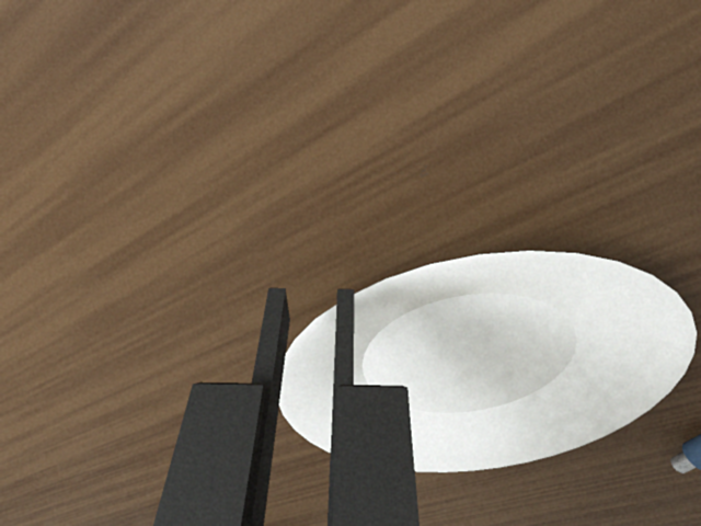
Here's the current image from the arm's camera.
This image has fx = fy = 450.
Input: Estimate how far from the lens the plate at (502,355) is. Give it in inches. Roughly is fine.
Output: The plate at (502,355) sits 7 inches from the camera.
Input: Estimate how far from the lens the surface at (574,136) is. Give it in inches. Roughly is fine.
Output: The surface at (574,136) sits 5 inches from the camera.
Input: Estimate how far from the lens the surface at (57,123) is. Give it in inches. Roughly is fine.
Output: The surface at (57,123) sits 5 inches from the camera.
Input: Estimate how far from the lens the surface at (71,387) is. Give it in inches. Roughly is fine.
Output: The surface at (71,387) sits 8 inches from the camera.
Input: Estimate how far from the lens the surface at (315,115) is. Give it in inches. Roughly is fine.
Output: The surface at (315,115) sits 5 inches from the camera.
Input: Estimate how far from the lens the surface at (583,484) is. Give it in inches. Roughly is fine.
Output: The surface at (583,484) sits 12 inches from the camera.
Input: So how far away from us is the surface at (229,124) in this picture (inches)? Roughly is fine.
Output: Relative to the camera, the surface at (229,124) sits at a depth of 5 inches.
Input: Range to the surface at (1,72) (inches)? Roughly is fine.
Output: Measured from the camera, the surface at (1,72) is 4 inches away.
